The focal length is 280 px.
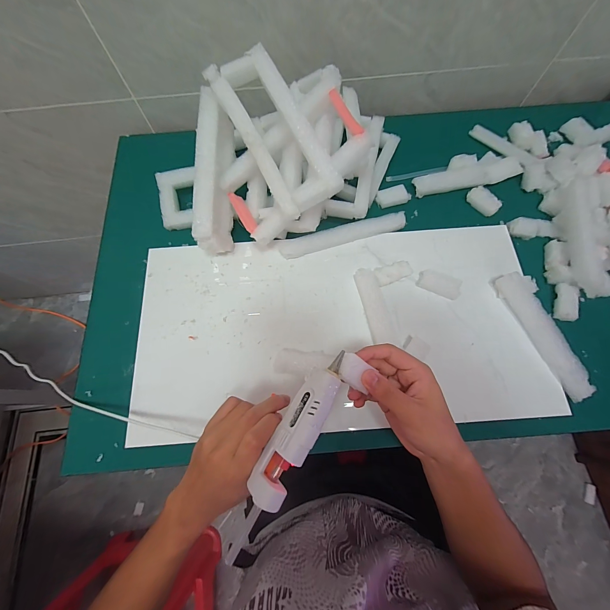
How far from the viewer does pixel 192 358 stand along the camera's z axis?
16.19 inches

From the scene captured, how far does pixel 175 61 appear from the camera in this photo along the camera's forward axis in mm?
473

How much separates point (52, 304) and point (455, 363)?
1508mm

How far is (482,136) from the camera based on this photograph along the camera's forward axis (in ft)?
1.756

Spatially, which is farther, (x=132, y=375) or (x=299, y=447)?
(x=132, y=375)

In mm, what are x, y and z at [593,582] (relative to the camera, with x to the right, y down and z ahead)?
(870, 836, 854)

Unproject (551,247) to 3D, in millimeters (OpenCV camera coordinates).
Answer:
(396, -92, 455)

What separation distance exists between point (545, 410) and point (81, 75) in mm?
880

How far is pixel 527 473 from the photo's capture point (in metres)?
0.965

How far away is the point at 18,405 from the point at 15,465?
20.1 cm

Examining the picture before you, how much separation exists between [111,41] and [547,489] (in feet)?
5.169

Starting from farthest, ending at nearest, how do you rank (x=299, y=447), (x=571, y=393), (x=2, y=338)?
(x=2, y=338), (x=571, y=393), (x=299, y=447)

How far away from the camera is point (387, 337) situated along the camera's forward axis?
0.402 metres

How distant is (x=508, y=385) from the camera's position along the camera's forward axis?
1.308ft

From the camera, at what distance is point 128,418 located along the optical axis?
0.383m

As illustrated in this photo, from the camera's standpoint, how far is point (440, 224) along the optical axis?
49.6 centimetres

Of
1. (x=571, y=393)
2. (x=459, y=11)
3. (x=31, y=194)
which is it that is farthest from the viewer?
(x=31, y=194)

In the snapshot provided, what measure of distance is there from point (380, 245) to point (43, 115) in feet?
2.219

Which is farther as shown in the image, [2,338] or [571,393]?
[2,338]

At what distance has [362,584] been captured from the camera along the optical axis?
0.865 feet

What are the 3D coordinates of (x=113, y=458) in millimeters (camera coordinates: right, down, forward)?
(-253, 203, 375)

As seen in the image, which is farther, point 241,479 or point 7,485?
point 7,485

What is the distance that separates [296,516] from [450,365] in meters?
0.333
